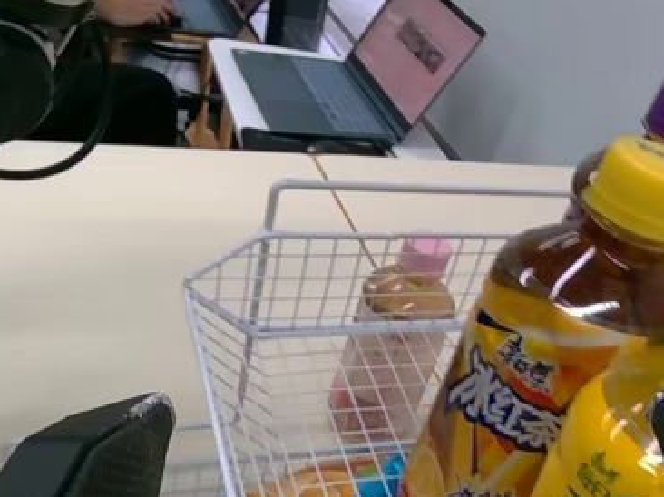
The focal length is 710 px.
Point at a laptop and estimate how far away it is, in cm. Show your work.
Pixel: (369, 97)
Endpoints: (265, 121), (474, 24)
Span in the image = √((474 − 265)² + (121 − 24)²) = 230 px
Real span ≈ 36.7 cm
Distance from the camera = focal length × real span ÷ span in the image = 710 × 36.7 ÷ 230 = 113.3 cm
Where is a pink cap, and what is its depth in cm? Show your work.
Pixel: (425, 256)
Endpoints: (400, 253), (449, 258)
Span in the image = √((449 − 400)² + (258 − 253)²) = 49 px
Real span ≈ 2.8 cm
Distance from the camera = focal length × real span ÷ span in the image = 710 × 2.8 ÷ 49 = 40.6 cm
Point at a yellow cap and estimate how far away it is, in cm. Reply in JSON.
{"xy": [652, 191], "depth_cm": 18.0}
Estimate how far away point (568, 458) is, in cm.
14.8
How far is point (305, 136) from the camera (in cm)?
111.8
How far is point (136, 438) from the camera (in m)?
0.086
